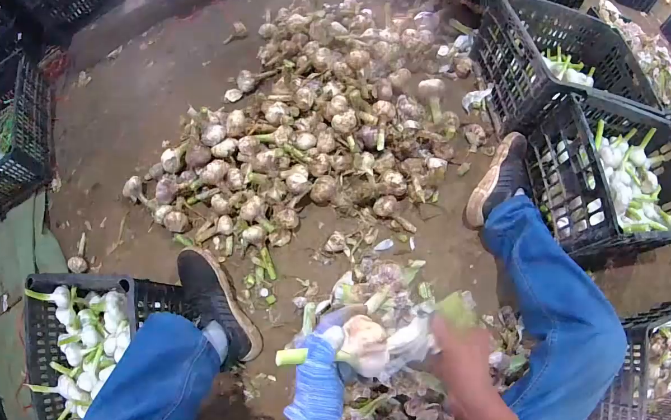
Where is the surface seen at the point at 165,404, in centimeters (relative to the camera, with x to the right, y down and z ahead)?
(-22.4, 25.1, 35.9)

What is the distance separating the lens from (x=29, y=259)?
656 mm

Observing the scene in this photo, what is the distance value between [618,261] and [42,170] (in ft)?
5.51

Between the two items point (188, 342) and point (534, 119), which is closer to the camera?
point (188, 342)

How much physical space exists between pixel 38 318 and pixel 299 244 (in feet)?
1.96

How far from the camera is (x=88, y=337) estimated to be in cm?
53.7

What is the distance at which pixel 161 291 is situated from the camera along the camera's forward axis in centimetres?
59.0

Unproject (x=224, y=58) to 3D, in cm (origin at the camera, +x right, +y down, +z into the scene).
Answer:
(-32.0, -45.5, 91.3)

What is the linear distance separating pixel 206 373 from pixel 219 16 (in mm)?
1037

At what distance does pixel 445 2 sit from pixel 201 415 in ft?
4.54

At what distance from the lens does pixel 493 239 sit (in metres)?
0.66

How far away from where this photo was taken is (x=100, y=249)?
72.3 cm

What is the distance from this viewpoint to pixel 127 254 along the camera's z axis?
72.3 cm

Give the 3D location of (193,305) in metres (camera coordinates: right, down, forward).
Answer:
(-0.274, 0.180, 0.604)

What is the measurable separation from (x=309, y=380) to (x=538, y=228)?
51.2 centimetres

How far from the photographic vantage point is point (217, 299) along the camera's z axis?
63.0 centimetres

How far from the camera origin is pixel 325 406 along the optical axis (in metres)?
0.31

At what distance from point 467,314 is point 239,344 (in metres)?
0.43

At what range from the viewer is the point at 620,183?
0.58 meters
